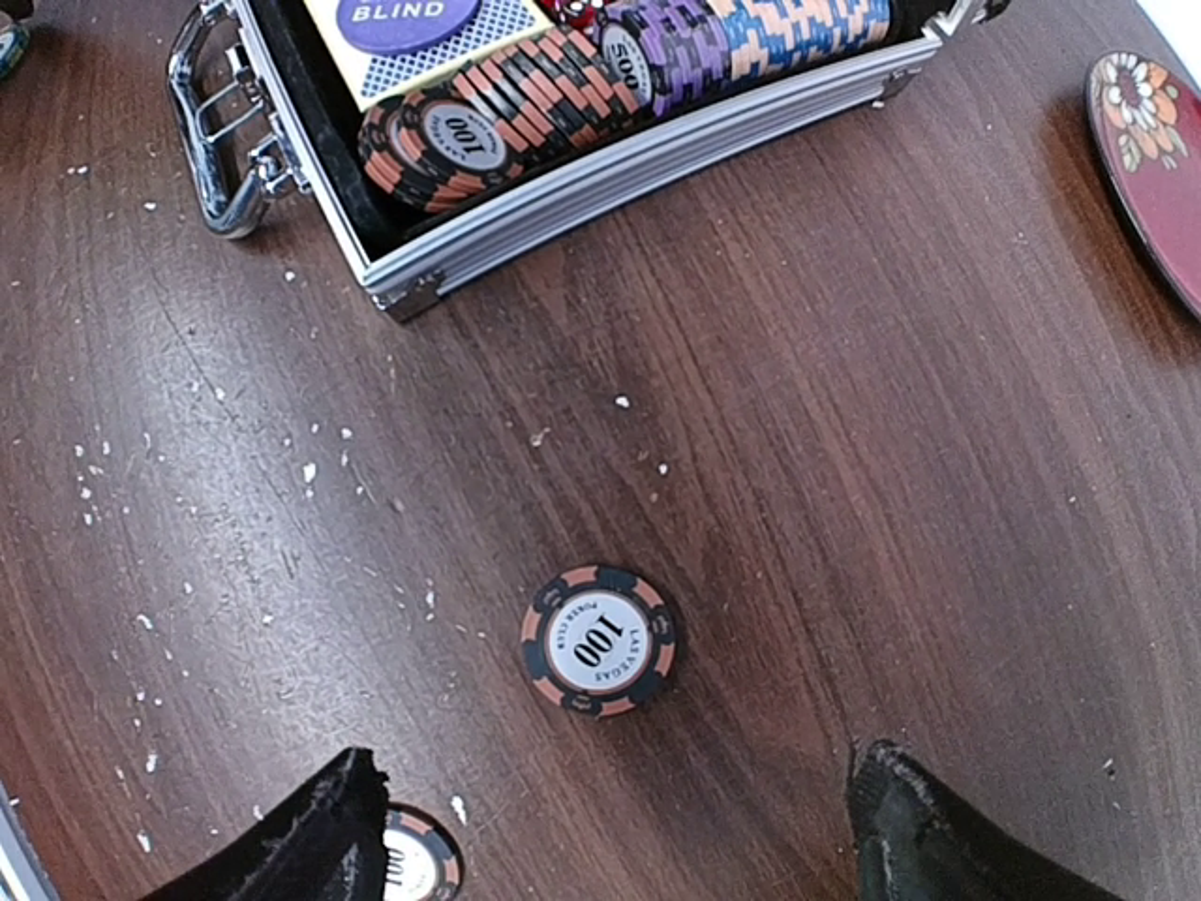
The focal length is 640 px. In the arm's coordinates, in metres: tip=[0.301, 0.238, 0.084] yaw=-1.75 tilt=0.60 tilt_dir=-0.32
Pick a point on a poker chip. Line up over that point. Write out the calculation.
Poker chip: pixel (597, 629)
Going straight down, the gripper lands at: (595, 702)
Error right in the picture: about 0.000 m
Error up in the picture: about 0.020 m
Picture right, in the arm's axes = (cos(yaw), sin(yaw)) = (cos(-1.75), sin(-1.75)) = (-0.178, -0.984)
Picture up, in the arm's axes = (-sin(yaw), cos(yaw)) = (0.984, -0.178)
Move = error right * picture right + error up * picture up = 0.000 * (-0.178, -0.984) + 0.020 * (0.984, -0.178) = (0.020, -0.004) m
Goal = tip + move = (0.301, 0.238) + (0.020, -0.004) = (0.321, 0.234) m
Length of the move = sqrt(0.020^2 + (-0.004)^2) = 0.02040 m
Lined up before the move (within 0.02 m)? 0.02040 >= 0.02, so no
